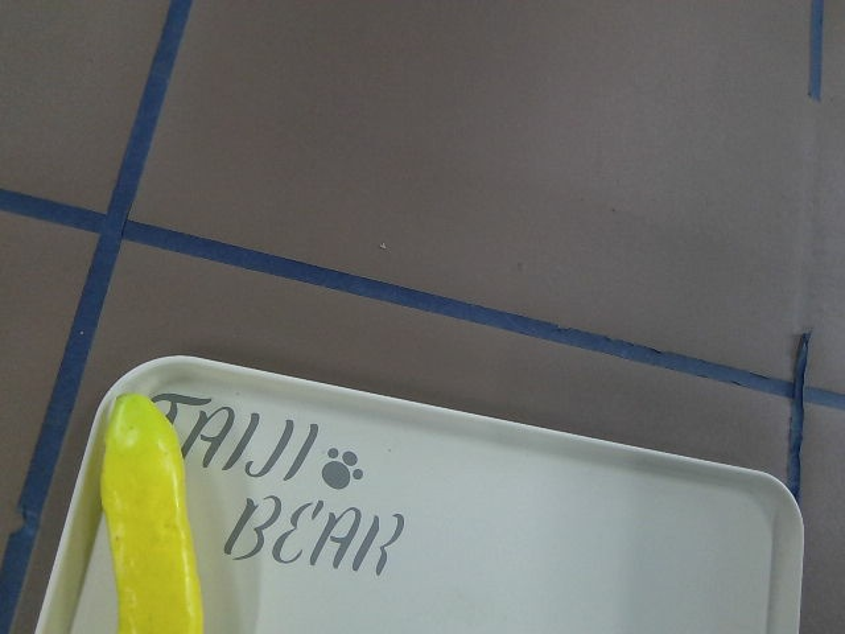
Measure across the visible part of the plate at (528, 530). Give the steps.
Real span ≈ 37.6 cm
Edges: (74, 494), (791, 494)
Apparent span = 791 - 74 = 717 px
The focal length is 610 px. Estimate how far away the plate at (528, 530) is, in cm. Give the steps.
Depth = focal length * real span / apparent span = 610 * 37.6 / 717 = 32.0 cm
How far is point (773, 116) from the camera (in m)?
0.410
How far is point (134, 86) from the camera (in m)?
0.303
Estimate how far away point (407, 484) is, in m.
0.307
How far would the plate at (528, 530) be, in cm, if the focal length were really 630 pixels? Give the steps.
Depth = focal length * real span / apparent span = 630 * 37.6 / 717 = 33.0 cm
